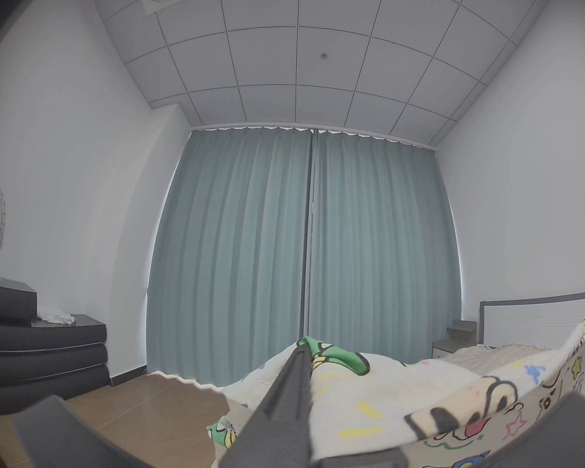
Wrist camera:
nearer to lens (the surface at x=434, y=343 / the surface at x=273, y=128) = surface at x=434, y=343
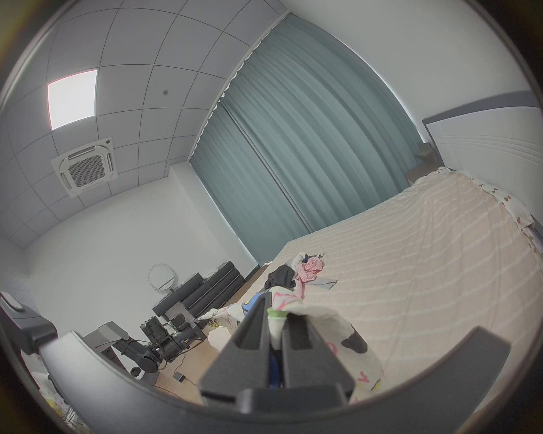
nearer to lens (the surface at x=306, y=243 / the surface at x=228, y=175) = surface at x=306, y=243
